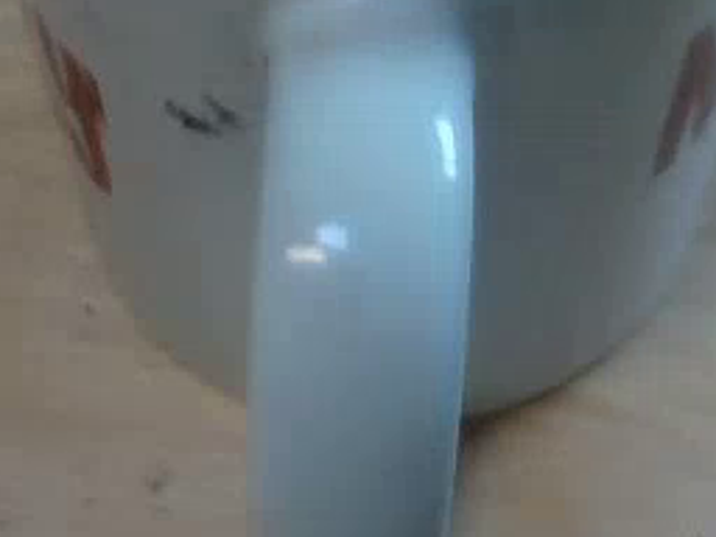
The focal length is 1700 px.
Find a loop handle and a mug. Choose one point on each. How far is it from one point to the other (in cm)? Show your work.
Loop handle: at (359, 331), depth ≈ 12.8 cm
Mug: at (381, 23), depth ≈ 13.4 cm
Offset in the image plane ≈ 2.5 cm
Depth offset = 13.4 − 12.8 = 0.6 cm
Distance = √(offset in the image plane² + depth offset²) = √(2.5² + 0.6²) = 2.6 cm
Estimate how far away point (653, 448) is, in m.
0.205
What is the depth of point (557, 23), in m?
0.143
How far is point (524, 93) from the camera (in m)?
0.150
